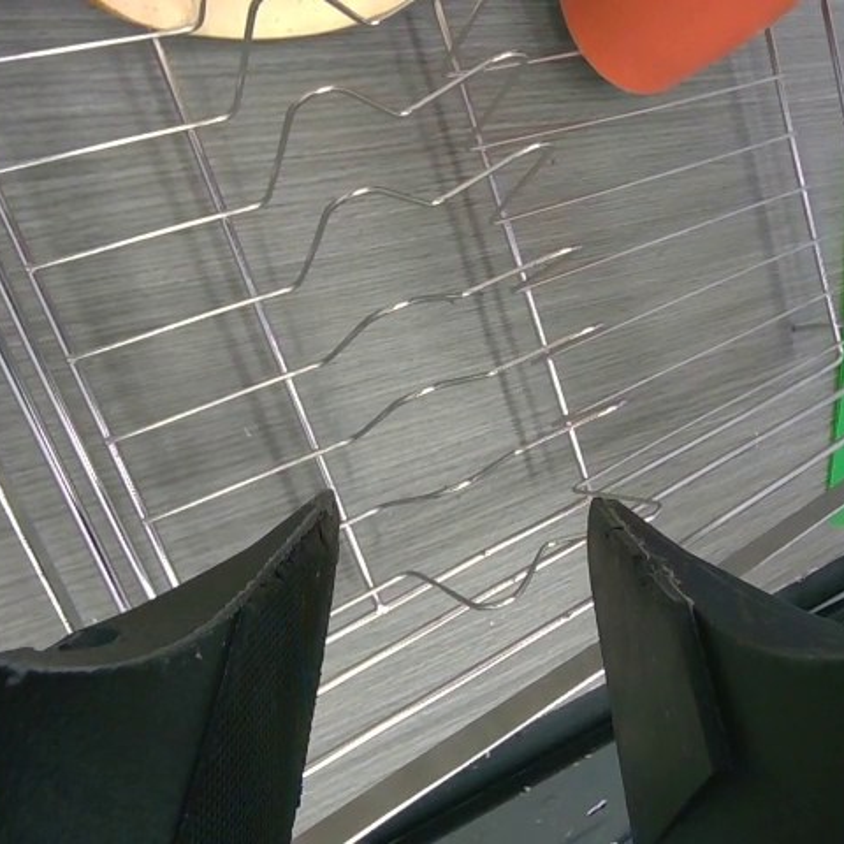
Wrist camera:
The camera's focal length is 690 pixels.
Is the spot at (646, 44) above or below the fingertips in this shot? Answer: above
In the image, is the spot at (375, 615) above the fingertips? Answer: no
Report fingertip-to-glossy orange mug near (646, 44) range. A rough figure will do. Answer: 0.23 m
